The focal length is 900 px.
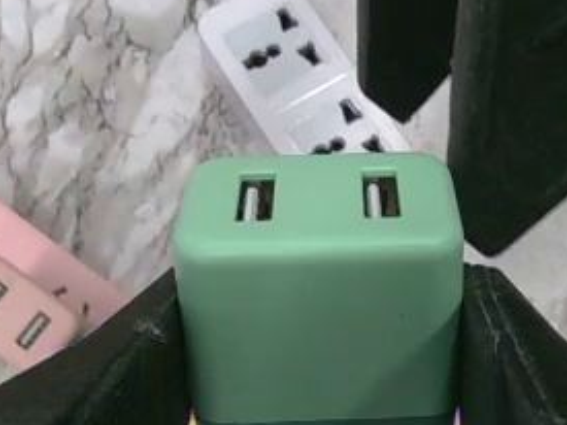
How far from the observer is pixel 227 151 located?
0.398 meters

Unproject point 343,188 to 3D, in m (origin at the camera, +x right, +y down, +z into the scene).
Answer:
(0.009, -0.004, 0.129)

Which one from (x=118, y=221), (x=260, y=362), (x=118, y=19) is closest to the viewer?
(x=260, y=362)

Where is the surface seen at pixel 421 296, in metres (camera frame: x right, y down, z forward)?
(0.019, 0.011, 0.121)

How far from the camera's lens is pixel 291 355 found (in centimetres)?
12.7

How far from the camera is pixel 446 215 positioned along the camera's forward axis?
0.123m

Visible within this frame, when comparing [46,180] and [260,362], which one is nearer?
[260,362]

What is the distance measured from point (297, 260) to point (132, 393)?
0.094 ft

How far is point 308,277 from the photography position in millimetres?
120

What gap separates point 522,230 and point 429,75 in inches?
2.22

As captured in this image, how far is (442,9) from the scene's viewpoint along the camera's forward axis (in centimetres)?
18.4

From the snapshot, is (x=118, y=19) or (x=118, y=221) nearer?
(x=118, y=221)

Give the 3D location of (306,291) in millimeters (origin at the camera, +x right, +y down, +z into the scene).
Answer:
(3, 11, 122)

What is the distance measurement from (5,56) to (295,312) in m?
0.322

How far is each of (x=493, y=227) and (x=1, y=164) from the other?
0.967ft

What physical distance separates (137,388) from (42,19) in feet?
1.117

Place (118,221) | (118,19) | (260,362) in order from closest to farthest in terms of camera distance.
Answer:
(260,362) → (118,221) → (118,19)

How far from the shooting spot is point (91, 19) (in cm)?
41.4

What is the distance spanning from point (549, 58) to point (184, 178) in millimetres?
277

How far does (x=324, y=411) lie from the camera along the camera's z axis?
13.2cm

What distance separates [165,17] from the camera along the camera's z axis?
1.362 feet

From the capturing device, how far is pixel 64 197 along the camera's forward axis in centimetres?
39.2
